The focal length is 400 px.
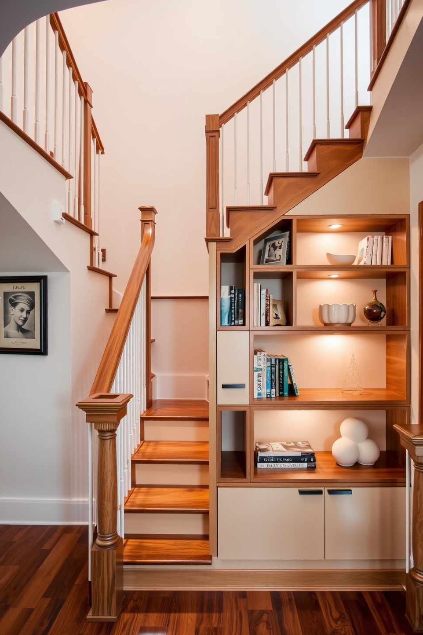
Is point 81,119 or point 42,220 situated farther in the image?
point 81,119

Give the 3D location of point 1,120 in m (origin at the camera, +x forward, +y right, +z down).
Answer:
(1.98, -1.05, -0.98)

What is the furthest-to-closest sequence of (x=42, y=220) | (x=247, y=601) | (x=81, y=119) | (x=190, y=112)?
(x=190, y=112) → (x=81, y=119) → (x=42, y=220) → (x=247, y=601)

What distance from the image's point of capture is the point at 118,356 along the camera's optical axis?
2.07m

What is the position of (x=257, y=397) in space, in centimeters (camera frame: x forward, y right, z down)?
(226, 27, 45)

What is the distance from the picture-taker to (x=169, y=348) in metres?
3.58

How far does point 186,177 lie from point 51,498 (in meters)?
2.92

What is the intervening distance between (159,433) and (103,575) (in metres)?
0.99

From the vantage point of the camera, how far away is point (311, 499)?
6.99 ft

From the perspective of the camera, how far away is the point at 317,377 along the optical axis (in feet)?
8.31

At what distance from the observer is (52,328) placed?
2.74 metres

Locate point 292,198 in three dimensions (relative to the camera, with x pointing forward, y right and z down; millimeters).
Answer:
(2209, 451, -663)

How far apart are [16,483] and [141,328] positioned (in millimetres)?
1412

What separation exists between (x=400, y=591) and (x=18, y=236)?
292 cm

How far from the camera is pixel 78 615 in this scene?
6.18 feet

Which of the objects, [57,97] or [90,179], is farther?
[90,179]

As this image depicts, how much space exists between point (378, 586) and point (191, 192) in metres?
3.29

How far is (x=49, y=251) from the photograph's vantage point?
2.49 m

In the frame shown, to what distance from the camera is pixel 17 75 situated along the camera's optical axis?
11.6 feet

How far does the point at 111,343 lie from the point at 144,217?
3.86ft

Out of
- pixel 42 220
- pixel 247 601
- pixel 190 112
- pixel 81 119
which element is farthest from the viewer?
pixel 190 112

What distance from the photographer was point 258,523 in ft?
7.02

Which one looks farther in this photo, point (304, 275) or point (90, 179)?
point (90, 179)
